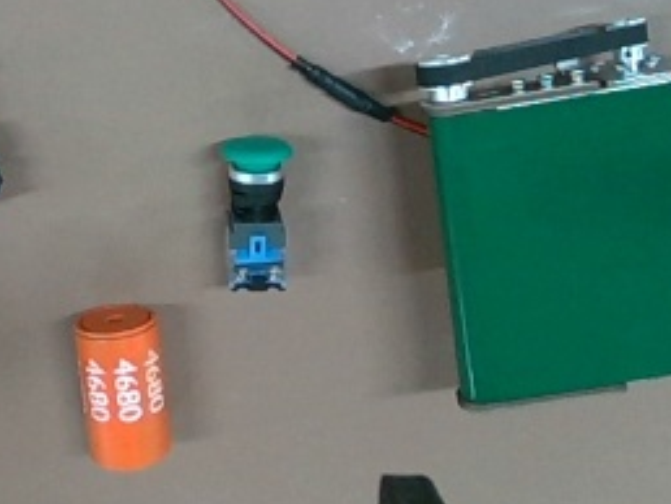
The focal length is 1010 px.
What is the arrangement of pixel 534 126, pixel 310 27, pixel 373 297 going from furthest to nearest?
1. pixel 373 297
2. pixel 310 27
3. pixel 534 126

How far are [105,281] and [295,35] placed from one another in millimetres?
174

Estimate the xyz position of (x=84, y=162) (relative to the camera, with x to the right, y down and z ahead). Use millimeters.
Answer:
(-138, -49, 542)

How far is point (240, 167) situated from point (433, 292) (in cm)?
14.2

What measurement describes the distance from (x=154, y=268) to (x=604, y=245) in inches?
9.22

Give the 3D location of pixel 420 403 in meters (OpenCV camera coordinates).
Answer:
(0.045, 0.086, 0.613)

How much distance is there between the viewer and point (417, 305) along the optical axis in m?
0.595

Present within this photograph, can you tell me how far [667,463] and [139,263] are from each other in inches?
12.94

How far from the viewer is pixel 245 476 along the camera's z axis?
611 millimetres

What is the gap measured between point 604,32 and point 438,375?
0.214 m

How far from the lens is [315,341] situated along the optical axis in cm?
59.3

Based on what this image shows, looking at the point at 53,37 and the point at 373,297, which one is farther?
the point at 373,297

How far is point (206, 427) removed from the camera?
59.9cm

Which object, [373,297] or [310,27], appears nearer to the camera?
[310,27]

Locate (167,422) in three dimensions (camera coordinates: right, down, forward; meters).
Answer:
(-0.094, 0.094, 0.564)

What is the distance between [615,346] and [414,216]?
0.395ft

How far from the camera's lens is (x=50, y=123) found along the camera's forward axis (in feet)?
1.746

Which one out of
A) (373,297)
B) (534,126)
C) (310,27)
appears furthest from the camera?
(373,297)

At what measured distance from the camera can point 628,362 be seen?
1.773ft

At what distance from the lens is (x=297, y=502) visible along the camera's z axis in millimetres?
621

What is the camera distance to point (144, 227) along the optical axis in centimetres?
55.8

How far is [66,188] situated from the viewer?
1.786 feet
